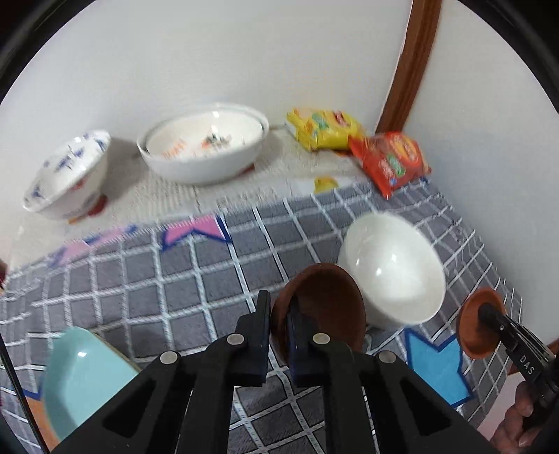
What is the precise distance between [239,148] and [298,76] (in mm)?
282

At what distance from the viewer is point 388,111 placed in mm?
485

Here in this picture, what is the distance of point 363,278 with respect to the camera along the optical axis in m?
0.210

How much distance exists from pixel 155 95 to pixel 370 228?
39.7 cm

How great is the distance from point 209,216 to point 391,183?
27.5 cm

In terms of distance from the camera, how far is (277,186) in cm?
29.2

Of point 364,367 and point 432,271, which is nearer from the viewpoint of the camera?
point 364,367

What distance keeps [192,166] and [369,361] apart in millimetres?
244

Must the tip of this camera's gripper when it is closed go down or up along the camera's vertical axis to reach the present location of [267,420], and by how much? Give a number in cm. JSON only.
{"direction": "down", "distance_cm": 11.3}

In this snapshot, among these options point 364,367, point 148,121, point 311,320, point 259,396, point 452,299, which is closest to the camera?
point 364,367

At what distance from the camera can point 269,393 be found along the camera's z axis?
0.465 feet

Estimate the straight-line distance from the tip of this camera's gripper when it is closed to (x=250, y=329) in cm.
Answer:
4.6

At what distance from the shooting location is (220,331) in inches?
7.07

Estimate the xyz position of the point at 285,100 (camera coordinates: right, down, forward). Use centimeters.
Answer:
(2.0, -30.6, 38.8)

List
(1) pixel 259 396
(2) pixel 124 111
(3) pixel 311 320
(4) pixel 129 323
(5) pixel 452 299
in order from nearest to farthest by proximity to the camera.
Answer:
(3) pixel 311 320
(1) pixel 259 396
(4) pixel 129 323
(5) pixel 452 299
(2) pixel 124 111

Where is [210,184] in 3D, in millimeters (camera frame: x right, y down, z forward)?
(-93, -83, 286)

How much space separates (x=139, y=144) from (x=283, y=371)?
322mm

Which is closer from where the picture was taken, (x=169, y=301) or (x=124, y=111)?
(x=169, y=301)

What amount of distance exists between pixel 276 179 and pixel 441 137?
0.496 m

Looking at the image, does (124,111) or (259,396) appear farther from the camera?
(124,111)

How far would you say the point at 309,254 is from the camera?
238mm

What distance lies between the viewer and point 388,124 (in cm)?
51.2

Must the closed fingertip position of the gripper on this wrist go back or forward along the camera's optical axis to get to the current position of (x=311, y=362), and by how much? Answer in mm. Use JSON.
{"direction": "back", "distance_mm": 61}

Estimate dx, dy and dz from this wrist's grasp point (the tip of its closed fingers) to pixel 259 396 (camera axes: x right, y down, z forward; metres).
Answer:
(-0.013, 0.087, 0.008)

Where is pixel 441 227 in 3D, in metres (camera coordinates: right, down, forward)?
(0.284, -0.027, 0.289)

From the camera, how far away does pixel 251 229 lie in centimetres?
24.5

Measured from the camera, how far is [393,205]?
1.011ft
